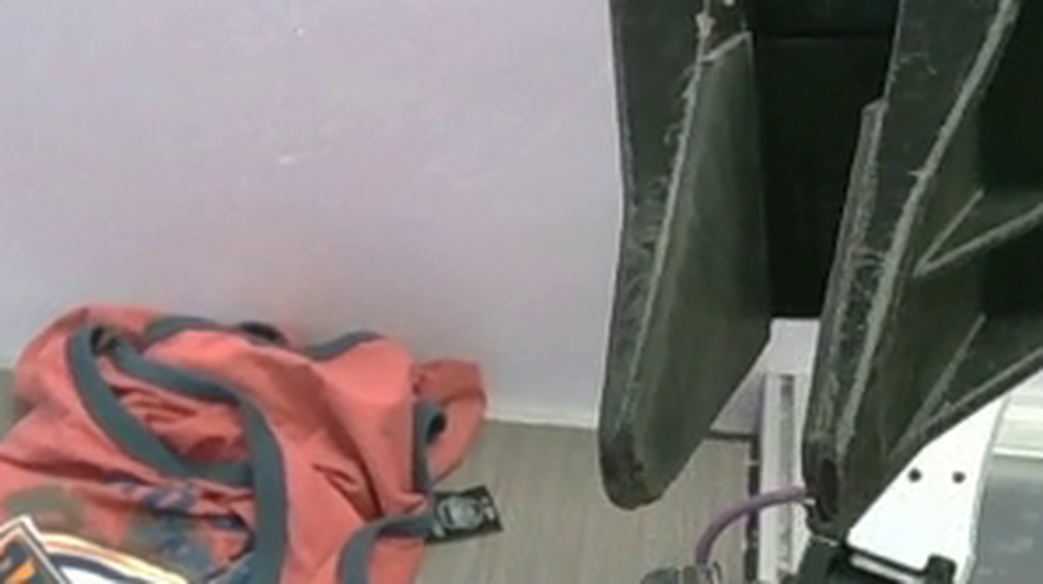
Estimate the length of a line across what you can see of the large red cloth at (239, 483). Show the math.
True span ≈ 23.0 cm
Opposite edges: (16, 424), (429, 533)
Apparent span = √((429 - 16)² + (533 - 424)²) = 427 px
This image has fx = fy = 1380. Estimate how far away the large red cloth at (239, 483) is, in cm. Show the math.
Depth = focal length × true span / apparent span = 1380 × 23.0 / 427 = 74.3 cm
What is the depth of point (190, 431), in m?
0.736
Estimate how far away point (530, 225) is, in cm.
83.0
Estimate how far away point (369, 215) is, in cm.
83.0
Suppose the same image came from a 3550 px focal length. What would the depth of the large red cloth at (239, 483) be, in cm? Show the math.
Depth = focal length × true span / apparent span = 3550 × 23.0 / 427 = 191.2 cm
